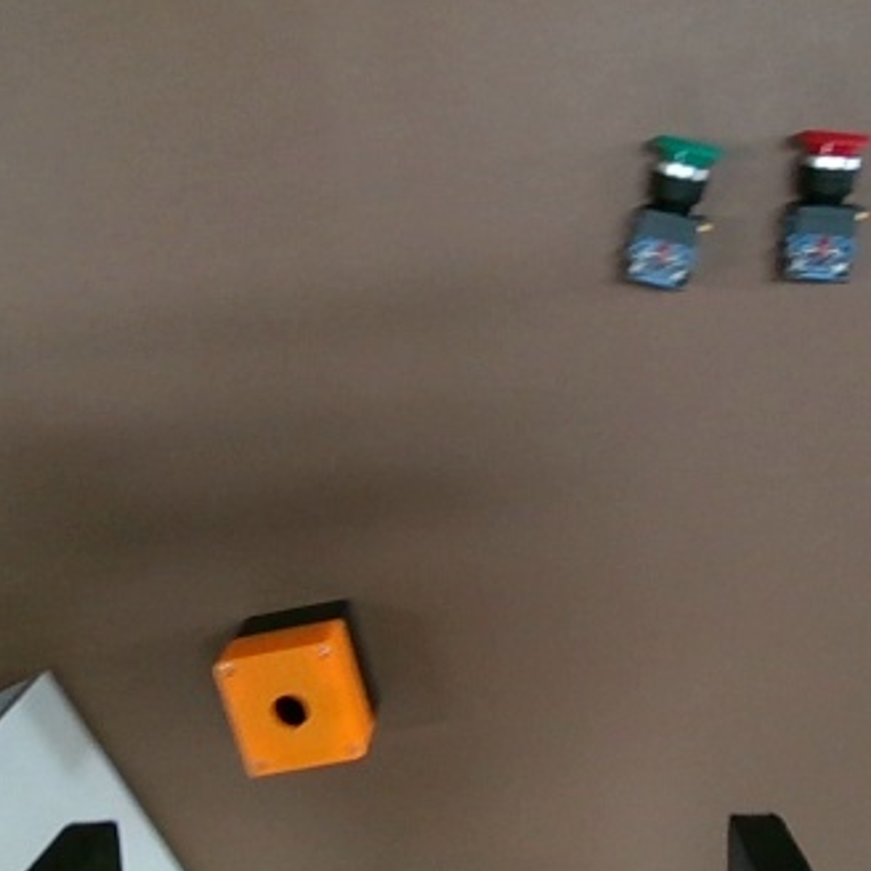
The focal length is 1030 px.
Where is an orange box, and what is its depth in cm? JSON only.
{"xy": [296, 694], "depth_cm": 60.3}
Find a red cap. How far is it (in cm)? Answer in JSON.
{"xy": [821, 139], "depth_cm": 54.0}
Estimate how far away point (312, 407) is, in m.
0.620
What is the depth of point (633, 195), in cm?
57.6
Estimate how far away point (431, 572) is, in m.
0.647
